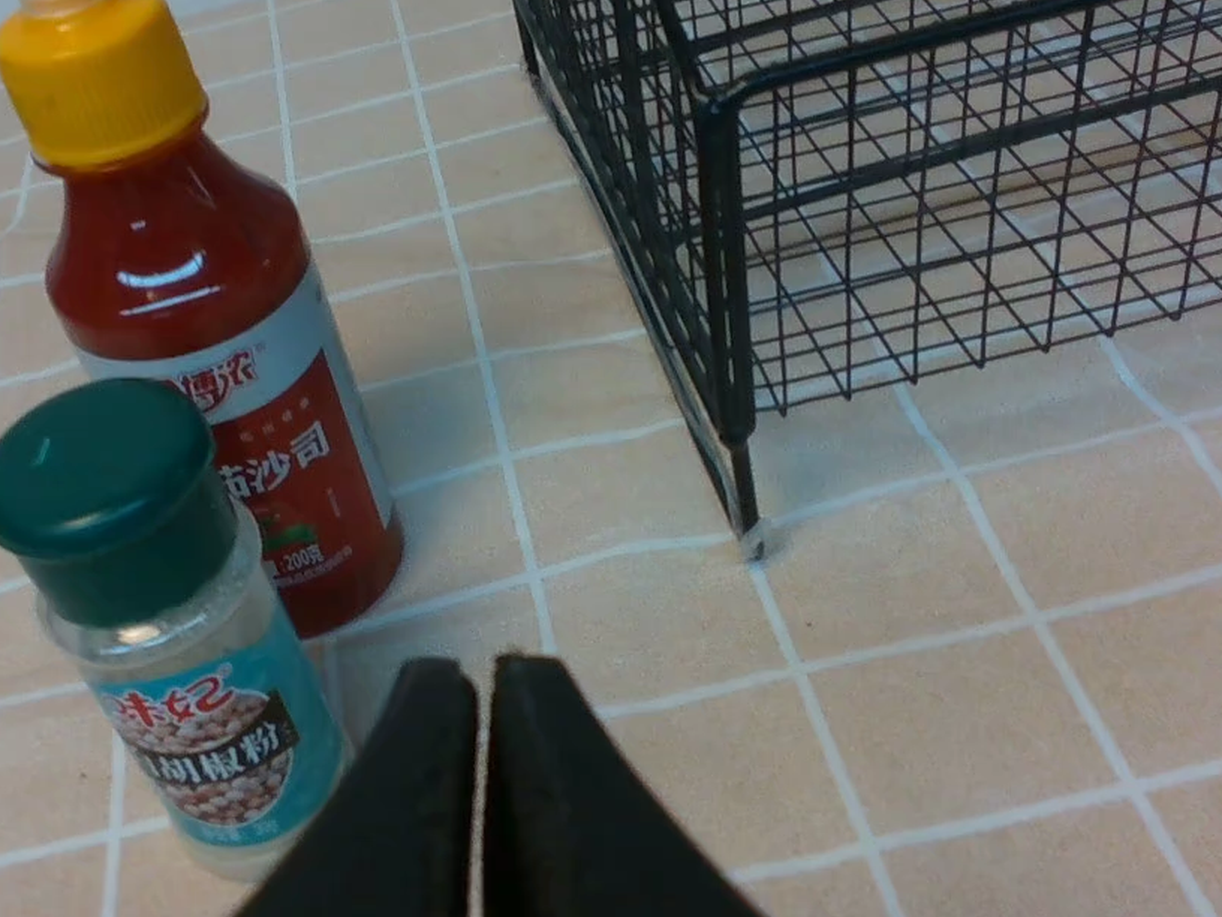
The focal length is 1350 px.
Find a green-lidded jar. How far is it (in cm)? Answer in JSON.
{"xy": [98, 502], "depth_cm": 19.4}
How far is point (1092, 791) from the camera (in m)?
0.239
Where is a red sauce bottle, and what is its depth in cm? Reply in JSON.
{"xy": [184, 280], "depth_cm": 23.8}
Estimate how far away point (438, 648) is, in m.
0.290
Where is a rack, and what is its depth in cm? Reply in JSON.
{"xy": [977, 105], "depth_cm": 39.5}
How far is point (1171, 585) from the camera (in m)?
0.266
